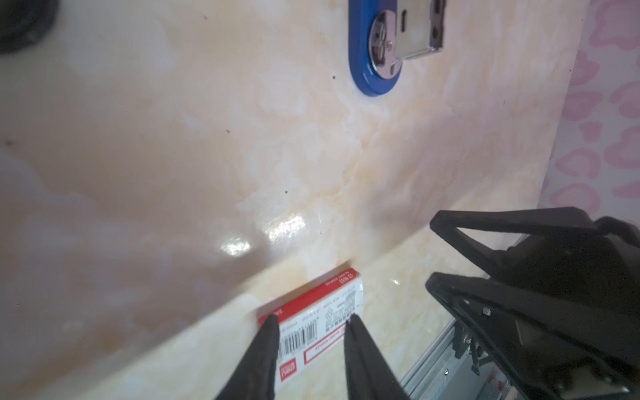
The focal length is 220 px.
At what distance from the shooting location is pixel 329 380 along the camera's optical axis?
170 millimetres

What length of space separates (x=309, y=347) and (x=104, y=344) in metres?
0.093

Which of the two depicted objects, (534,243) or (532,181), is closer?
(534,243)

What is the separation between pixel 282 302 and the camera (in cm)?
12.5

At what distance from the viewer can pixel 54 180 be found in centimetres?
6.4

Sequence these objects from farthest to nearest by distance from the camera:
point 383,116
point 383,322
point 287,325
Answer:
point 383,322, point 383,116, point 287,325

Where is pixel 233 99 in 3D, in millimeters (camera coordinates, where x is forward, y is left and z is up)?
(87, 31, 36)

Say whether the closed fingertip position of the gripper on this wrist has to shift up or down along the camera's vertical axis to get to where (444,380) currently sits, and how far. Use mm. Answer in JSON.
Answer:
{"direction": "down", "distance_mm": 208}

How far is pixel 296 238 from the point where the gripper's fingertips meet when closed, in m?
0.042

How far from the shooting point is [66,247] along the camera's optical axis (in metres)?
0.069

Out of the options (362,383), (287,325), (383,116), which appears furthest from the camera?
(383,116)

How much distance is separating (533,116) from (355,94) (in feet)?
1.193

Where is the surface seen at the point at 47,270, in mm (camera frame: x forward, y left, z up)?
(68, 80, -20)

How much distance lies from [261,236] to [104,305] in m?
0.059

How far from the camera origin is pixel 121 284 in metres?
0.079

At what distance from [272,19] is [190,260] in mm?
96

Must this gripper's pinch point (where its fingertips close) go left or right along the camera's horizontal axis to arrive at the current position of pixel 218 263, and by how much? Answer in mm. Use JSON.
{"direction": "left", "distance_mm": 40}

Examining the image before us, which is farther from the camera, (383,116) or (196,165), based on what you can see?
(383,116)

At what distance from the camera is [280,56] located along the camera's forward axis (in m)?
0.094

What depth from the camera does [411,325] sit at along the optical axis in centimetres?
23.6

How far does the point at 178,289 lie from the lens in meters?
0.091

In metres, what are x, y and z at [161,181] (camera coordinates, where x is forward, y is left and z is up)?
(0.079, 0.053, 0.006)

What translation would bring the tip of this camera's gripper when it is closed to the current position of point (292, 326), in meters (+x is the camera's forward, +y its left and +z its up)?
(0.024, 0.010, -0.012)

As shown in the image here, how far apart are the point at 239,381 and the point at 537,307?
0.421 ft

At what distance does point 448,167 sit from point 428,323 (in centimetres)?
17.4

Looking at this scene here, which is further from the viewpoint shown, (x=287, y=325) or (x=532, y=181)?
(x=532, y=181)

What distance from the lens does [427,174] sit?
186 millimetres
